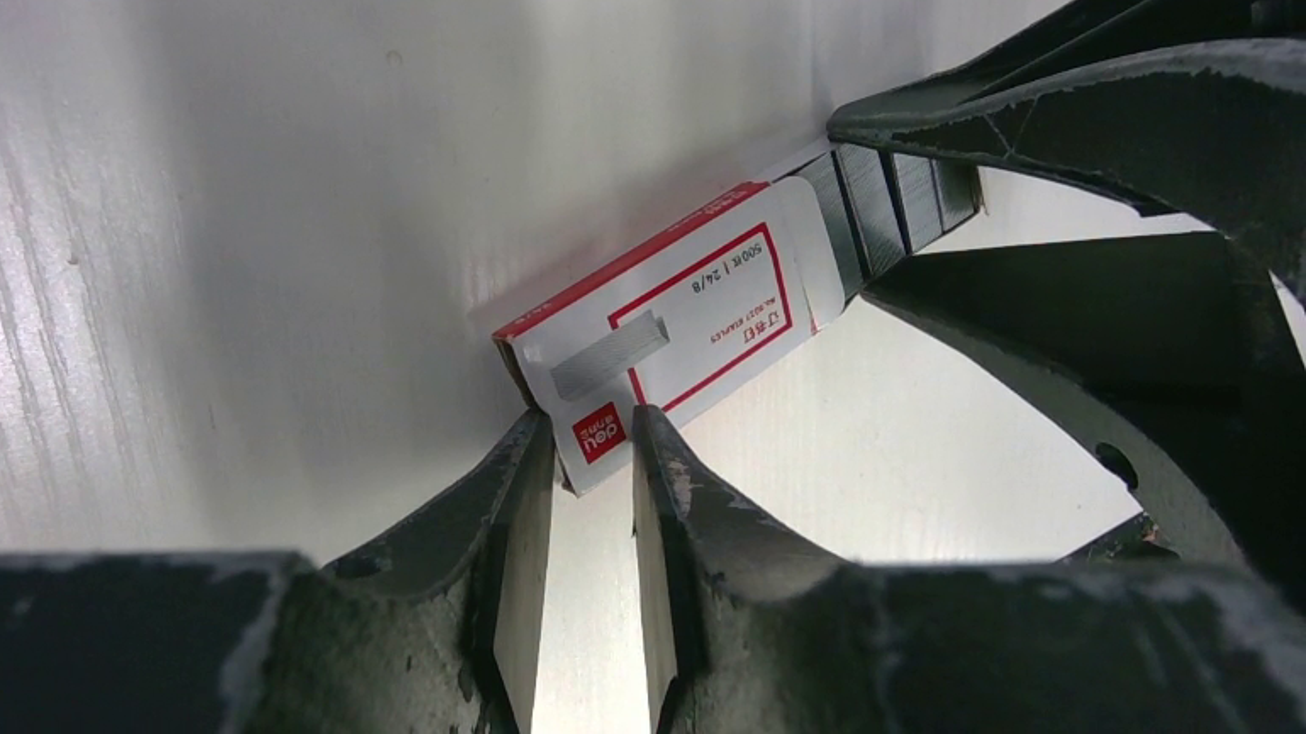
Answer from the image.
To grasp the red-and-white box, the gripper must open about 4cm.
